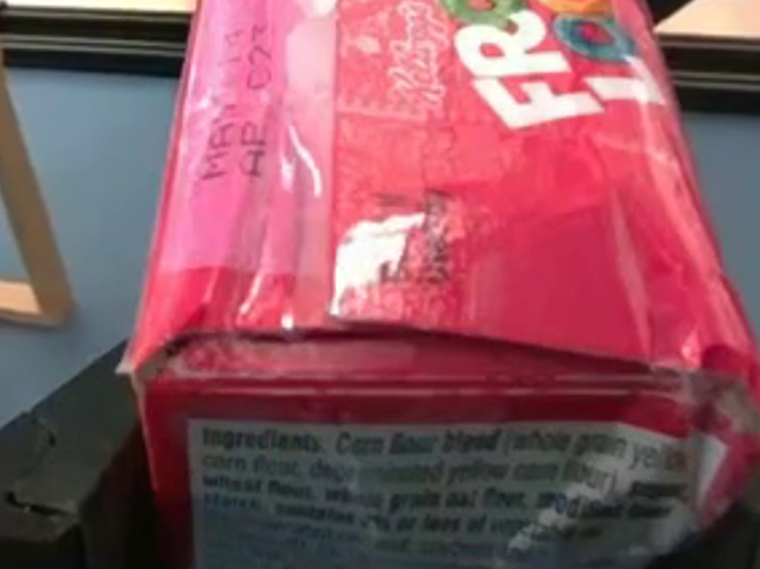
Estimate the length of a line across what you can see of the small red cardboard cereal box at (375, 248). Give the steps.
Physical span ≈ 3.9 cm
Edges: (154, 248), (715, 248)
Span in the image = 715 - 154 = 561 px
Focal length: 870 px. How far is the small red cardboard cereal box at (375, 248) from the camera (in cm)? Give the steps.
Depth = focal length · physical span / span in the image = 870 · 3.9 / 561 = 6.0 cm
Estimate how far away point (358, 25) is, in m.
0.070
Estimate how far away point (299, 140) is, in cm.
6.3
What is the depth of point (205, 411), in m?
0.057
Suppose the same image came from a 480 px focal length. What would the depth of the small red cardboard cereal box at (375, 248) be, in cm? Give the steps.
Depth = focal length · physical span / span in the image = 480 · 3.9 / 561 = 3.3 cm
